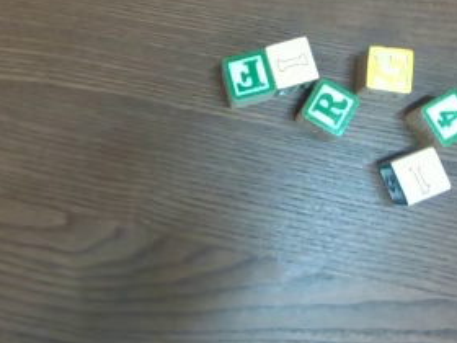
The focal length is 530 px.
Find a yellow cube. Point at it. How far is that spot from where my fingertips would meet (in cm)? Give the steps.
Where the fingertips would meet: at (201, 290), depth: about 9.5 cm
Yellow cube: at (386, 62), depth: about 35.6 cm
Forward = object depth - fingertip depth = 35.6 - 9.5 = 26.1 cm
Right of the fingertips: about 12.1 cm
Down from the fingertips: about -6.0 cm
Straight-line distance = sqrt(forward^2 + right^2 + down^2) = sqrt(26.1^2 + 12.1^2 + (-6.0)^2) = 29.4 cm
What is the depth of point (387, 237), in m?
0.36
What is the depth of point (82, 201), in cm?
37.2
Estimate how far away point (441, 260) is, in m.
0.36
